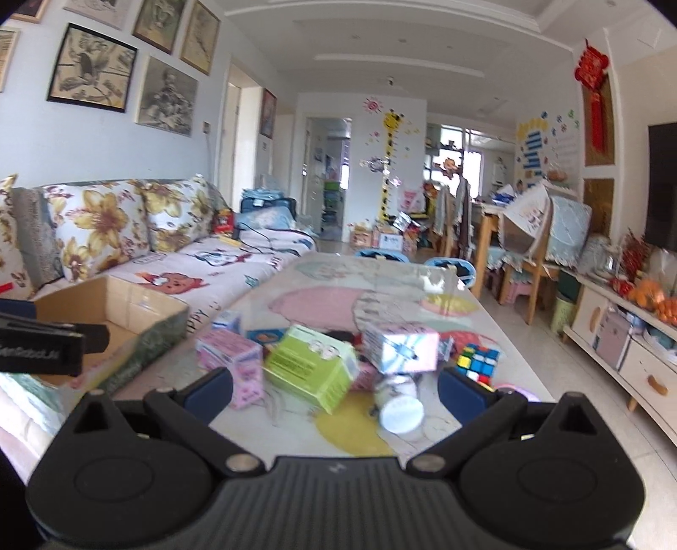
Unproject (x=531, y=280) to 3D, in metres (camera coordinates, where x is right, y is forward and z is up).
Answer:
(1.392, 1.957, 0.131)

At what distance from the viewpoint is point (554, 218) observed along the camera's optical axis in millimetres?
1523

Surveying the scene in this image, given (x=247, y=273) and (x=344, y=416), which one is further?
(x=247, y=273)

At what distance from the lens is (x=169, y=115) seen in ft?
4.744

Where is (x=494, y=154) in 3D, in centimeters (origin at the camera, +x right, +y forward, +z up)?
(260.0, 435.6, 238.3)

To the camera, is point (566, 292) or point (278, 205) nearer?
point (566, 292)

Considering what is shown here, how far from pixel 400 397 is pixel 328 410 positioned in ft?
0.258

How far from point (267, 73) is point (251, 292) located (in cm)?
304.2

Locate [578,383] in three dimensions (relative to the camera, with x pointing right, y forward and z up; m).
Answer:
(1.122, 1.119, -0.390)

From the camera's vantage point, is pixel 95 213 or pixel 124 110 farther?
pixel 124 110

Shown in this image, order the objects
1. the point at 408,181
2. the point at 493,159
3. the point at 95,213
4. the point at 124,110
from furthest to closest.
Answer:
the point at 493,159
the point at 408,181
the point at 124,110
the point at 95,213

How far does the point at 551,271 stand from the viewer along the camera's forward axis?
1683mm

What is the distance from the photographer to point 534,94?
2217 mm

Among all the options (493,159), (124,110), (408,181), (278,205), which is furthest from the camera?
(493,159)

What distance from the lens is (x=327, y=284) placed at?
0.792 m

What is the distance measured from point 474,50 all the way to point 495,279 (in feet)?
6.896

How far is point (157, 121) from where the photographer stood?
1.357 metres

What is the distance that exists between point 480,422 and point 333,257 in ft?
3.459

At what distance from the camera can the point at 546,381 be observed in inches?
45.54

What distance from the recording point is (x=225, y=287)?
3.055ft

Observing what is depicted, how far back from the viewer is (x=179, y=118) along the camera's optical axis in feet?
5.085

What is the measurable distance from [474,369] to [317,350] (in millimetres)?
195

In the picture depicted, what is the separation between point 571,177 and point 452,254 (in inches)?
49.18
